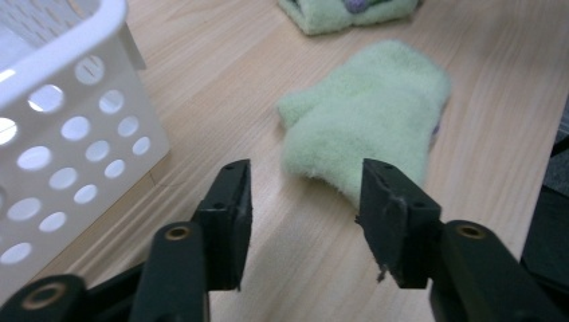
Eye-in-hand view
Prompt: Find any sock and give the pixel.
Response: [369, 124]

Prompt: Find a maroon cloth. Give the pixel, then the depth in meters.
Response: This photo doesn't show any maroon cloth.

